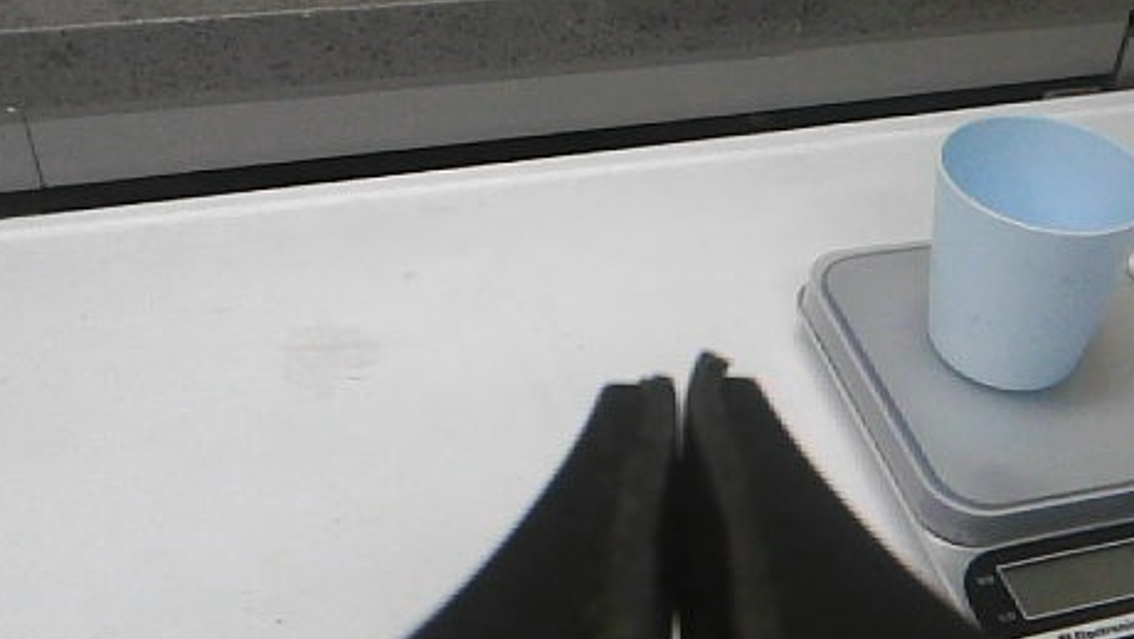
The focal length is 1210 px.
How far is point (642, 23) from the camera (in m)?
0.599
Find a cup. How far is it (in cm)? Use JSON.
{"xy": [1039, 198], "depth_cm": 45.6}
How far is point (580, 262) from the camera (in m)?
0.562
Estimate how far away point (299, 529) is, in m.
0.426
